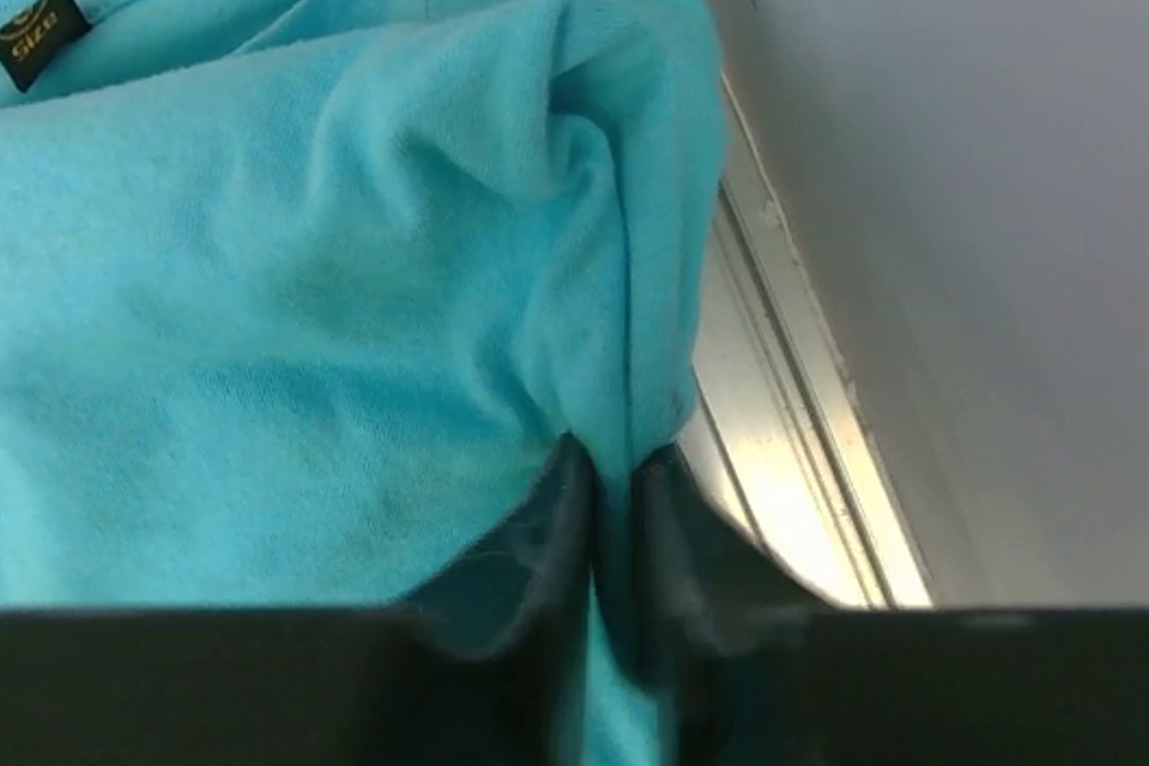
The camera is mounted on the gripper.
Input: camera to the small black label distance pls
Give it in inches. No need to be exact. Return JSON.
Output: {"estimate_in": 6}
